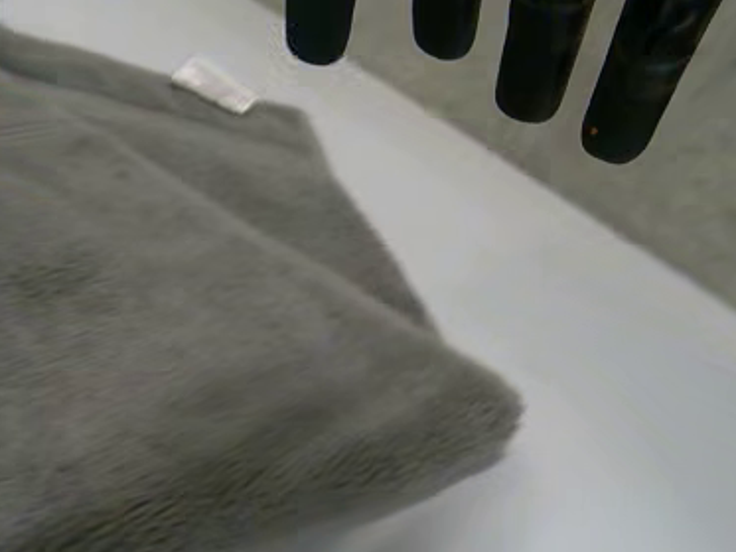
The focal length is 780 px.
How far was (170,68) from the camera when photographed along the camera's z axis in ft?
1.728

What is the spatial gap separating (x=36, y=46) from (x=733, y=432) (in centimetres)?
44.2

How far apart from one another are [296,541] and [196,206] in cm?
18.5

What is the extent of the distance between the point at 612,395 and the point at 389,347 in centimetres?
14.2

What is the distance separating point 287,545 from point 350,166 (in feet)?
1.108

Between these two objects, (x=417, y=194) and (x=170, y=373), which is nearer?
(x=170, y=373)

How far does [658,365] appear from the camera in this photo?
0.468 metres

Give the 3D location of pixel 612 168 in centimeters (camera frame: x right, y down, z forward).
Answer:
(21.0, -9.2, 70.6)

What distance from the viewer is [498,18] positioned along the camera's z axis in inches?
29.07

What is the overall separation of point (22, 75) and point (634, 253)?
49.0 centimetres

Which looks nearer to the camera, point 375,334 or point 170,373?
point 170,373

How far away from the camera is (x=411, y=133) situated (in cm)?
67.0

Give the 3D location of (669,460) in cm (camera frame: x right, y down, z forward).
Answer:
(13.9, 8.6, 37.0)

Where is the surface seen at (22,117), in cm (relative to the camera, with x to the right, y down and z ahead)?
(-16.2, -7.5, 35.5)

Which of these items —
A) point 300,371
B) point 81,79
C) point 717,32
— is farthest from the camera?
point 717,32

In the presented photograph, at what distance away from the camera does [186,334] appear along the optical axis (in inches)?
10.79

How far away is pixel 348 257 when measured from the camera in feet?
1.288

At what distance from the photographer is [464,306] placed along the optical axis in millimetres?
412

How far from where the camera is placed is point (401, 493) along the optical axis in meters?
0.258

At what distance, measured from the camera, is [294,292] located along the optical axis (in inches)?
12.97

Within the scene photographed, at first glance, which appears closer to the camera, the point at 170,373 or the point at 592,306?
the point at 170,373

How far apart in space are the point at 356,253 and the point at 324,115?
8.85 inches

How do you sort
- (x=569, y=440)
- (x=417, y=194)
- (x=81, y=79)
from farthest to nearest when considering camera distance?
(x=417, y=194) → (x=81, y=79) → (x=569, y=440)
